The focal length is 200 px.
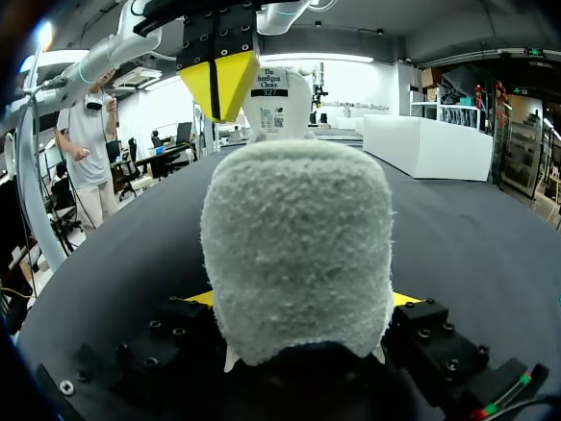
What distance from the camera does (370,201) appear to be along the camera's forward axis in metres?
0.050

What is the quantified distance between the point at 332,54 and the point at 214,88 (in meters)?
5.072

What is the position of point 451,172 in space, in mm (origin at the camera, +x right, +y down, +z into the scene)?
(416, -99, 359)

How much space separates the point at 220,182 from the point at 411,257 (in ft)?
0.606

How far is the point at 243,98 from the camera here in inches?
3.84

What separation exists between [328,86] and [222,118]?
15.977 ft

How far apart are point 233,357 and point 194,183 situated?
1.472ft

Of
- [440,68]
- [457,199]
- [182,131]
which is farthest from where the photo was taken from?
[440,68]

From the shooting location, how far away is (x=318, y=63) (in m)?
1.318

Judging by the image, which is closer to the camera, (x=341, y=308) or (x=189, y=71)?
(x=341, y=308)

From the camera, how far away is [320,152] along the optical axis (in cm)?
5.1

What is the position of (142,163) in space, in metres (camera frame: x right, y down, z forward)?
(-1.298, -0.437, 1.537)

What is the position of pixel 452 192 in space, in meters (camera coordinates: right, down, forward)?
(0.342, -0.040, 0.295)

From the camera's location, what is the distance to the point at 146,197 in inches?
15.96

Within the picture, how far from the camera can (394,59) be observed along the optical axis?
3319 mm

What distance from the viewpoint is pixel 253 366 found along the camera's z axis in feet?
0.192

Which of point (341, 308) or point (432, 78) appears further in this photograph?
point (432, 78)

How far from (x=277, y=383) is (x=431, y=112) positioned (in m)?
5.240

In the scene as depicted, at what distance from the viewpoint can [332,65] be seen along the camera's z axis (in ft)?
12.195

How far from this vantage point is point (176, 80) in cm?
388.5

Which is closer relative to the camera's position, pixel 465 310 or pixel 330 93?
pixel 465 310

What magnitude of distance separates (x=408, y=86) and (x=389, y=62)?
786mm

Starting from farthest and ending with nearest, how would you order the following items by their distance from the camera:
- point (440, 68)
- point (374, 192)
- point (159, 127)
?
point (159, 127) > point (440, 68) > point (374, 192)
